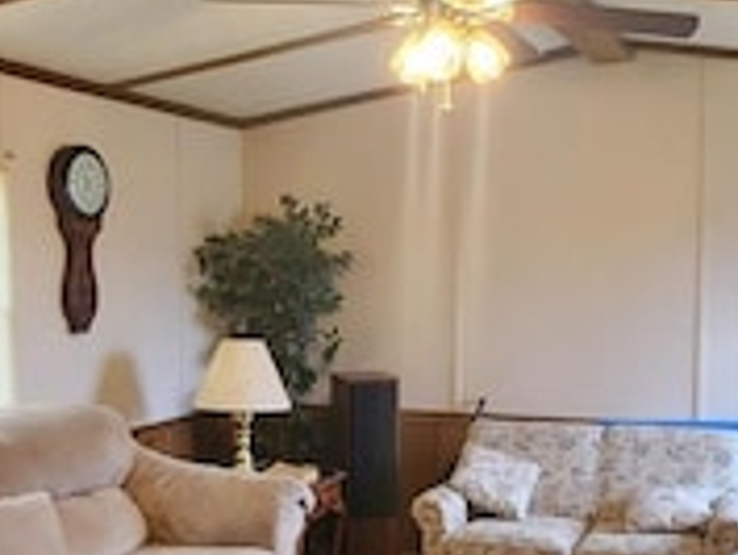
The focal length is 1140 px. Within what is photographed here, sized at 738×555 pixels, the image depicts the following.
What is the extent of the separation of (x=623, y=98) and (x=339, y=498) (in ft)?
7.64

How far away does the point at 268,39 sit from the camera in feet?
15.0

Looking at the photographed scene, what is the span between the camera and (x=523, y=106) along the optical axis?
5611mm

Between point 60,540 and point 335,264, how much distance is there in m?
2.47

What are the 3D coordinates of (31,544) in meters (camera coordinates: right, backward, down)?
(-1.02, -3.47, 0.82)

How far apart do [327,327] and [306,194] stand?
2.29ft

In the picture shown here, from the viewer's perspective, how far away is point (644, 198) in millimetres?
5403

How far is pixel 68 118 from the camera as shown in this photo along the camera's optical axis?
15.7ft

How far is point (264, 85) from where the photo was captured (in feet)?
17.5

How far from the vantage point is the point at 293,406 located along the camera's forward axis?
5.59m

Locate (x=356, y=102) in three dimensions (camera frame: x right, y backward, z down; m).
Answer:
(-0.05, -5.85, -0.87)

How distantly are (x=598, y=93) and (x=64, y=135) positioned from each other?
2468 millimetres

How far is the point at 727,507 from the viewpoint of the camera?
176 inches

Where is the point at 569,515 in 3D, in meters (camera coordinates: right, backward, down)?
(0.92, -5.06, 1.09)

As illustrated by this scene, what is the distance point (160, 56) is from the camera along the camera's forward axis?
4.60 metres

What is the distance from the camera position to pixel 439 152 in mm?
5756
